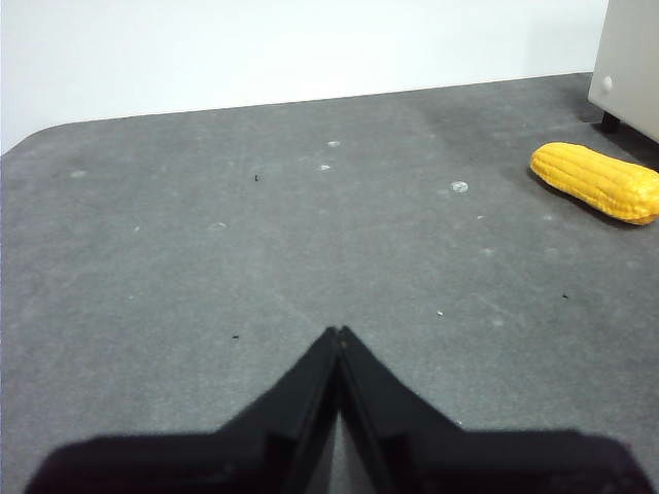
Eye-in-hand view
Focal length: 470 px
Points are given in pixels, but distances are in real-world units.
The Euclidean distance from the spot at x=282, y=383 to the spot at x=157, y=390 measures 8 in.
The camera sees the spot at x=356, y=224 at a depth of 16 in.
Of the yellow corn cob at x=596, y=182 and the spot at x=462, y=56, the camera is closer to the yellow corn cob at x=596, y=182.
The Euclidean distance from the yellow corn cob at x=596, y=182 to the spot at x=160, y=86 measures 24 in.
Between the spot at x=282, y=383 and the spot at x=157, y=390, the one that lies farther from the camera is the spot at x=157, y=390.
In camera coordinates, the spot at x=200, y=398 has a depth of 10 in.
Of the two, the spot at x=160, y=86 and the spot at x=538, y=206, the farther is the spot at x=160, y=86.
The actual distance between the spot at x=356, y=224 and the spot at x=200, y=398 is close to 8 in.
